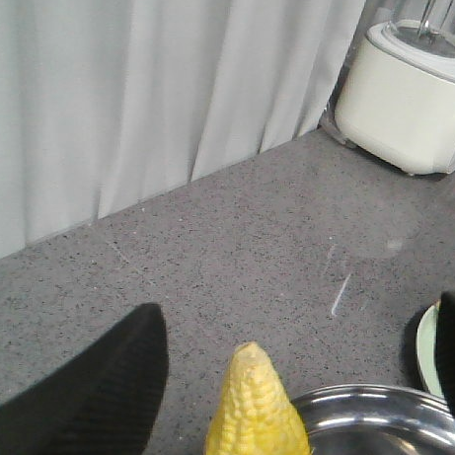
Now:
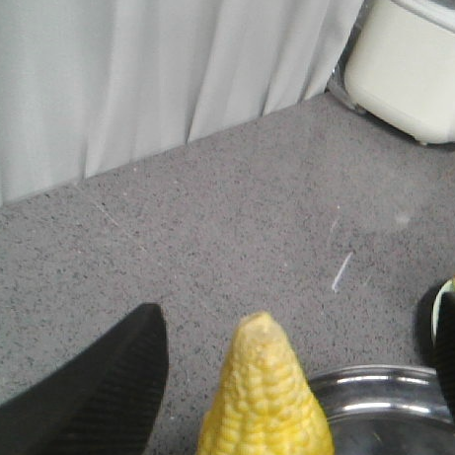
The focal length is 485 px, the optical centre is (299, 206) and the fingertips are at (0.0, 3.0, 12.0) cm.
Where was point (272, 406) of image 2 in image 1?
[259, 414]
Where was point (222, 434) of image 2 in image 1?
[223, 437]
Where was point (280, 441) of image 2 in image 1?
[266, 441]
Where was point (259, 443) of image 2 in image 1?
[250, 443]
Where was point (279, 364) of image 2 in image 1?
[264, 381]
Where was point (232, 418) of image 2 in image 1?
[230, 424]
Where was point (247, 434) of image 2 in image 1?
[241, 436]
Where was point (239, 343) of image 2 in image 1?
[233, 366]
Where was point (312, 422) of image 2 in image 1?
[291, 427]
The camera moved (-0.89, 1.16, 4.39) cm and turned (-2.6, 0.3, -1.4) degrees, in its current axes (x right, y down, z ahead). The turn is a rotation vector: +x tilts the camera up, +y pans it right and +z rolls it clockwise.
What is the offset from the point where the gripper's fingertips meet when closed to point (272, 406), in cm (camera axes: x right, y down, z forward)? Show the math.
Match in image 1: (259, 414)
Lens distortion: small
Corrected for the turn = (259, 414) rotated by (2.6, -0.3, 1.4) degrees = (252, 387)
Parallax in x = 252 - 272 = -20 px
Pixels from centre = 252 - 299 = -47 px
Depth = (focal length * move right - pixels from centre * move ahead) / parallax = (485 * (-0.89) - (-47) * 4.39) / (-20) = (-431.65 - (-206.33)) / (-20) = -225.32 / (-20) = 11.3 cm
Right of the camera = (x - centre x) * depth / focal length = (272 - 299) * 11.3 / 485 = -0.6 cm
Down from the camera = (y - centre y) * depth / focal length = (406 - 206) * 11.3 / 485 = 4.7 cm
Offset = (right, down, depth) - fingertips = (-0.6, 4.7, 11.3) - (0.0, 3.0, 12.0) = (-0.6, 1.7, -0.7) cm
If I closed now, would that point be between the fingertips? maybe
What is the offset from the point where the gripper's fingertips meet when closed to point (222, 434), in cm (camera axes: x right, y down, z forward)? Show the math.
Match in image 1: (223, 437)
Lens distortion: small
Corrected for the turn = (223, 437) rotated by (2.6, -0.3, 1.4) degrees = (217, 409)
Parallax in y = 409 - 434 = -25 px
Pixels from centre = 409 - 206 = 203 px
Depth = (focal length * move down - pixels from centre * move ahead) / parallax = (485 * 1.16 - 203 * 4.39) / (-25) = (562.6 - 891.17) / (-25) = -328.57 / (-25) = 13.1 cm
Right of the camera = (x - centre x) * depth / focal length = (222 - 299) * 13.1 / 485 = -2.1 cm
Down from the camera = (y - centre y) * depth / focal length = (434 - 206) * 13.1 / 485 = 6.2 cm
Offset = (right, down, depth) - fingertips = (-2.1, 6.2, 13.1) - (0.0, 3.0, 12.0) = (-2.1, 3.2, 1.1) cm
If I closed now, would that point be between the fingertips? no
